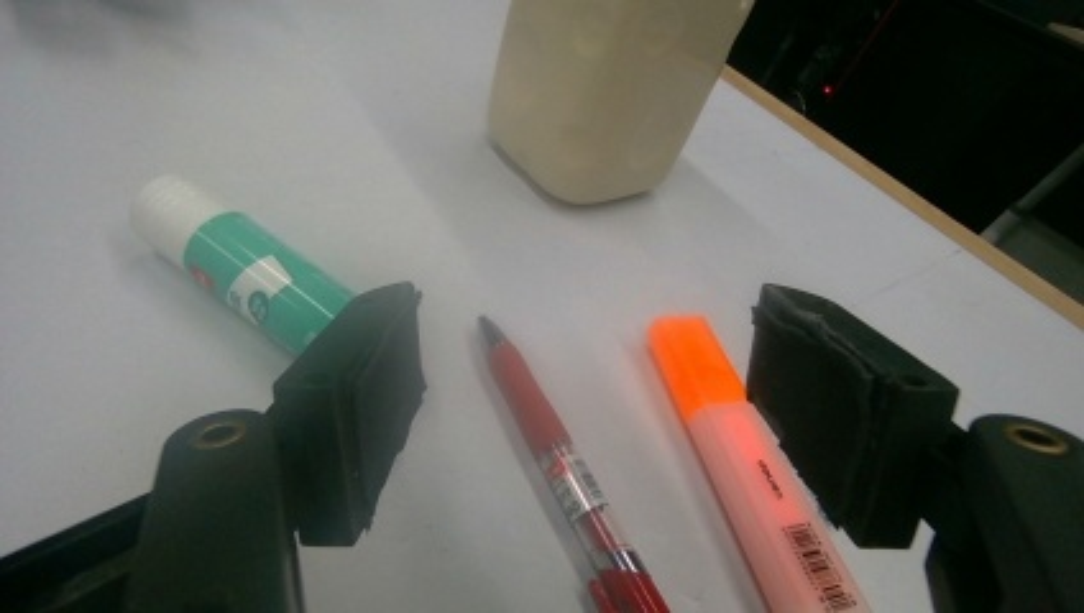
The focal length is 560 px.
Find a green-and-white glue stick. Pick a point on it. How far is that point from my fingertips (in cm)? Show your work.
Where the fingertips would meet: pixel (584, 338), depth ≈ 11.2 cm
Green-and-white glue stick: pixel (241, 269), depth ≈ 16.0 cm
Forward = object depth − fingertip depth = 16.0 − 11.2 = 4.8 cm
Right of the fingertips ≈ -9.5 cm
Down from the fingertips ≈ -1.7 cm
Distance = √(forward² + right² + down²) = √(4.8² + (-9.5)² + (-1.7)²) = 10.8 cm
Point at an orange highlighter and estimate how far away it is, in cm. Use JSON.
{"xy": [742, 461], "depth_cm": 16.9}
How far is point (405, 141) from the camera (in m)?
0.271
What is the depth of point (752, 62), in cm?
152.1
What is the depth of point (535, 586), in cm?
14.2
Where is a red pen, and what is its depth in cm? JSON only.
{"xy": [563, 471], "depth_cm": 15.8}
